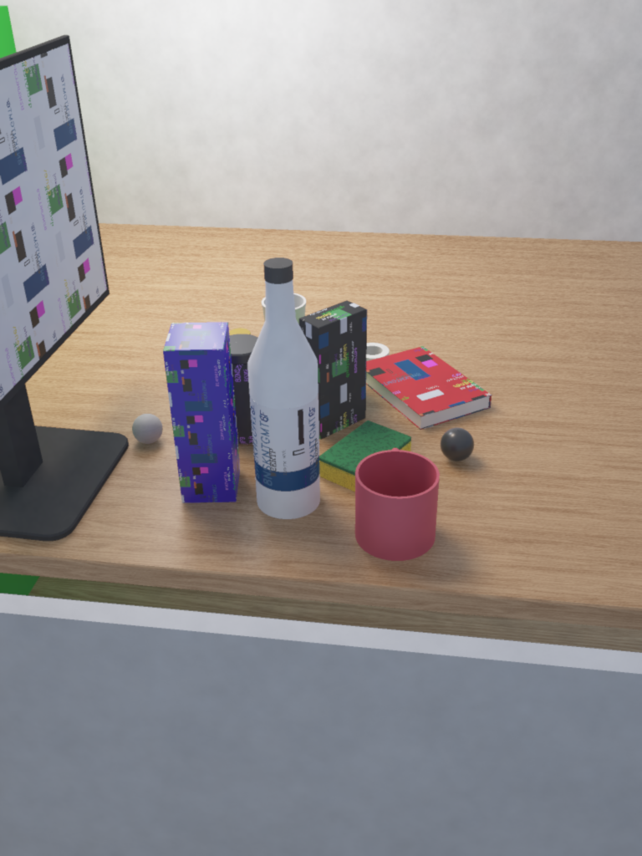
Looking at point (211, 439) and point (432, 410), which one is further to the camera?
point (432, 410)

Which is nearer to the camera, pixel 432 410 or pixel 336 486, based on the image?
pixel 336 486

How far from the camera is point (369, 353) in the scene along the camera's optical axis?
4.445 ft

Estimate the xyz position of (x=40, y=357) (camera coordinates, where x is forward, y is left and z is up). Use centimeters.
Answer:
(105.9, 34.0, 8.6)

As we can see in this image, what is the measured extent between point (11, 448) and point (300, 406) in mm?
359

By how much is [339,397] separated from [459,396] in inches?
6.94

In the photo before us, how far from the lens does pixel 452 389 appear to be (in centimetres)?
122.4

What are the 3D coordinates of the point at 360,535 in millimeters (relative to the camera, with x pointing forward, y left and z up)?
(965, -44, -119)

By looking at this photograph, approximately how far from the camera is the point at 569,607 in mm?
897

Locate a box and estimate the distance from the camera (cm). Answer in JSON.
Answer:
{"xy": [338, 364], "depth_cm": 112.3}

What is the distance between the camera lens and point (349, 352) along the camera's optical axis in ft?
3.696

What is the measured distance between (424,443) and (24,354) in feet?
1.673

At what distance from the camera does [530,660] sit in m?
0.618

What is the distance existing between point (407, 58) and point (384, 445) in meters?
0.903

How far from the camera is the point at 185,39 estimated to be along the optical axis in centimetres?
167.7

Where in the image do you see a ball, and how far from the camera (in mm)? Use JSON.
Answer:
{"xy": [147, 428], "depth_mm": 1134}

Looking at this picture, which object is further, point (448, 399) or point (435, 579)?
point (448, 399)

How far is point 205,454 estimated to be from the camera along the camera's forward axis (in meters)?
1.010

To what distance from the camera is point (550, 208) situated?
1.749 metres
